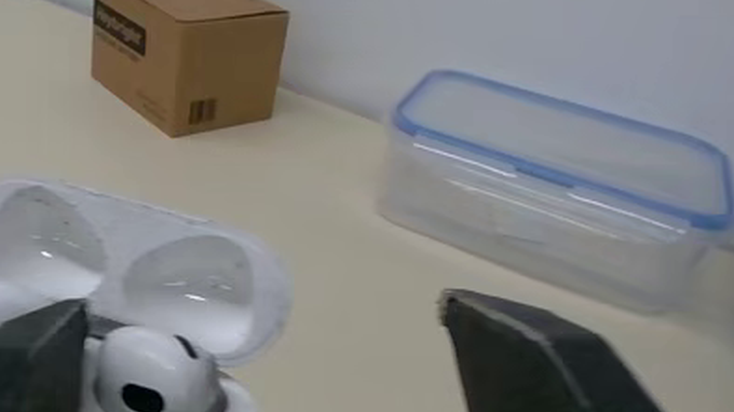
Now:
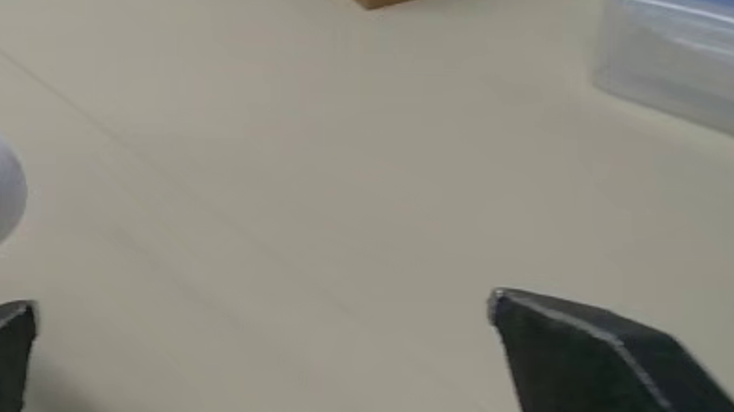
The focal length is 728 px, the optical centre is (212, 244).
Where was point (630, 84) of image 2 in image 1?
[413, 217]
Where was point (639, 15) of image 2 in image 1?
[421, 160]
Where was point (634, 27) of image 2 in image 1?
[416, 169]
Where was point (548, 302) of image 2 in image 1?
on the gripper
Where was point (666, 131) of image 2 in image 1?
[445, 257]
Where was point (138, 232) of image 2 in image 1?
out of view
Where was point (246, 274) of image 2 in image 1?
out of view
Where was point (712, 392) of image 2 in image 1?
on the gripper
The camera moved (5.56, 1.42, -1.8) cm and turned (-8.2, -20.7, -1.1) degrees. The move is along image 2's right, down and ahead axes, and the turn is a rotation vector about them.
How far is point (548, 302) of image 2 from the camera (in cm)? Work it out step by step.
In image 1: it moves with the camera, so can't triangulate
Depth: about 9.1 cm
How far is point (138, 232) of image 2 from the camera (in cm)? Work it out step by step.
In image 1: out of view, so can't triangulate
Depth: about 38.9 cm
